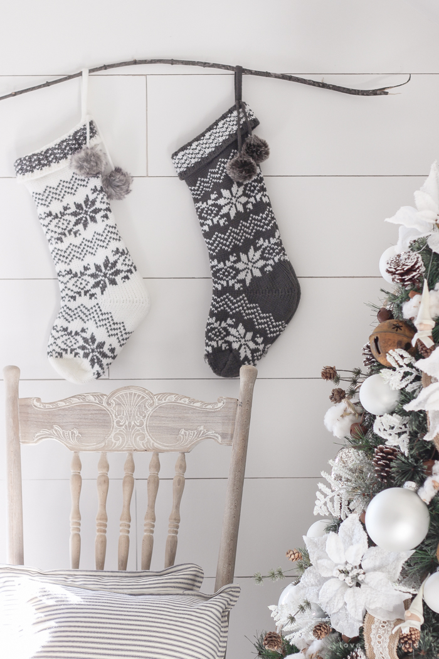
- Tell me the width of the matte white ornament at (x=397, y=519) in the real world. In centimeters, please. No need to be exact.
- 9 centimeters
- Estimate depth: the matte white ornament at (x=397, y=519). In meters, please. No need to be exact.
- 0.88 meters
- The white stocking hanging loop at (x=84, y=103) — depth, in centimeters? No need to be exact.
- 143 centimeters
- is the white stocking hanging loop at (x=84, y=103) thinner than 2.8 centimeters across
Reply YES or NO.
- YES
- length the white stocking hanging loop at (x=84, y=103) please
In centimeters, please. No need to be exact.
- 18 centimeters
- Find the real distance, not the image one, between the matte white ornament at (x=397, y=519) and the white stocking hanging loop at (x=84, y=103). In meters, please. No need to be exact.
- 1.12 meters
